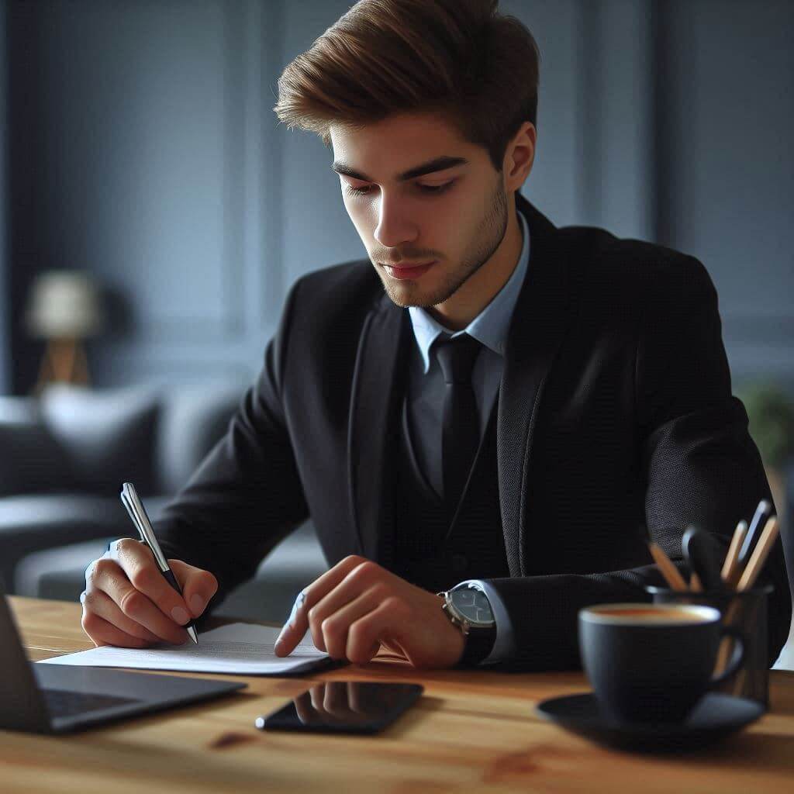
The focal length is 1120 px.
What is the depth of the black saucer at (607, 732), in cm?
72.3
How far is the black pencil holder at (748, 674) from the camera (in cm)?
78.3
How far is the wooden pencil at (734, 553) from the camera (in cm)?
84.4
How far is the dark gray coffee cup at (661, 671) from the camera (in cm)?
70.9
